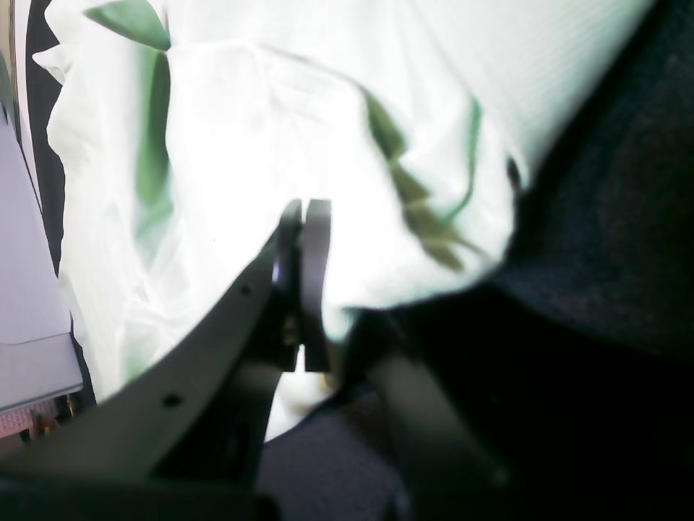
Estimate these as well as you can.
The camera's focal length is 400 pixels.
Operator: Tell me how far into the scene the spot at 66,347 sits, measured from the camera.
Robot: ~0.637 meters
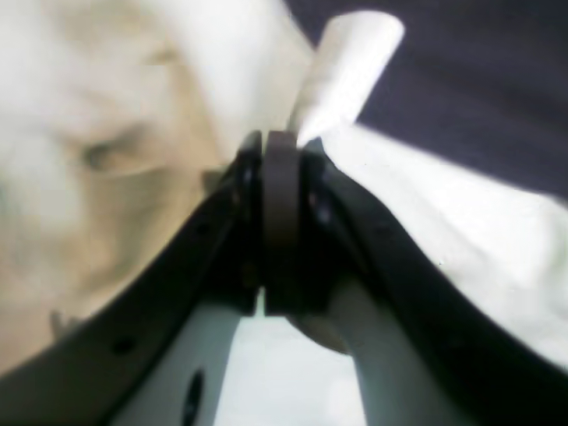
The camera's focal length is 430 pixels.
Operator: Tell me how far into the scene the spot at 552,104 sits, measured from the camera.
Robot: ~0.167 meters
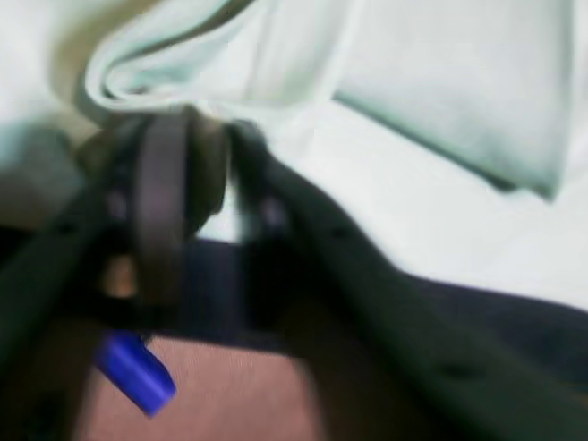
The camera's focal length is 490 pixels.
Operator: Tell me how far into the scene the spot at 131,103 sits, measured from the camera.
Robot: ~0.108 meters
